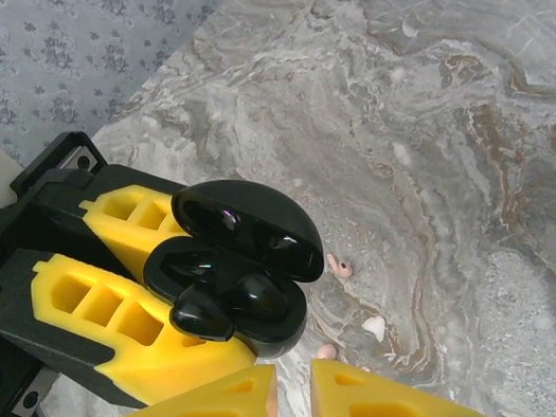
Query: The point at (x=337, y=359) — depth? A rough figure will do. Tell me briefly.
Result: The point at (x=337, y=359) is at a depth of 35 centimetres.
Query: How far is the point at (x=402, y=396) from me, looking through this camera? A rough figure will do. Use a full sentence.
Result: The distance from the camera to the point at (x=402, y=396) is 7 centimetres.
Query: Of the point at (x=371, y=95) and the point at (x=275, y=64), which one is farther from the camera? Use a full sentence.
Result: Comparing how far the point at (x=275, y=64) and the point at (x=371, y=95) are from the camera, the farther is the point at (x=275, y=64).
